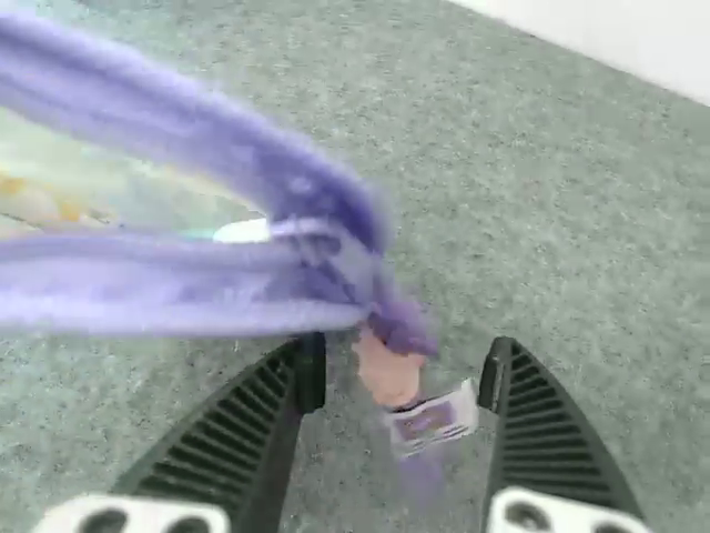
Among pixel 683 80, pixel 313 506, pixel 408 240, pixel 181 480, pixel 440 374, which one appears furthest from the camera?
pixel 683 80

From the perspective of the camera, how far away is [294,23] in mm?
364

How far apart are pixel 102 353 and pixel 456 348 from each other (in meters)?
0.170

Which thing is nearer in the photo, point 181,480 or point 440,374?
point 181,480

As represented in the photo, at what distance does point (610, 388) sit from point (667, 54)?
231 millimetres

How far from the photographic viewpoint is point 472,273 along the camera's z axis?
0.267 meters

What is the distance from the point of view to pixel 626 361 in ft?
0.805

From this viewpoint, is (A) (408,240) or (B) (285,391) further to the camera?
(A) (408,240)

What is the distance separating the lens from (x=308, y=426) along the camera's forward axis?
8.88 inches

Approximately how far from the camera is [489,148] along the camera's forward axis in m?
0.311

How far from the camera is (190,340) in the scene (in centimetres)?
24.4

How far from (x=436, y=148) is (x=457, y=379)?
14.6 centimetres

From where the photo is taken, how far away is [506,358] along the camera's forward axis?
0.122 m

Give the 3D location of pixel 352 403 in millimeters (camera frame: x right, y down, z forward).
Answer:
(-6, 63, 231)

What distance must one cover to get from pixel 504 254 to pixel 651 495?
0.129 metres

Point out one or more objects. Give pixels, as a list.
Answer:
- small tag (433, 420)

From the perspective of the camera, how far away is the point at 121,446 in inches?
8.62

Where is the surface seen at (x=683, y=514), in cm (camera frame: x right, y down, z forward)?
(13.6, 10.5, 21.2)
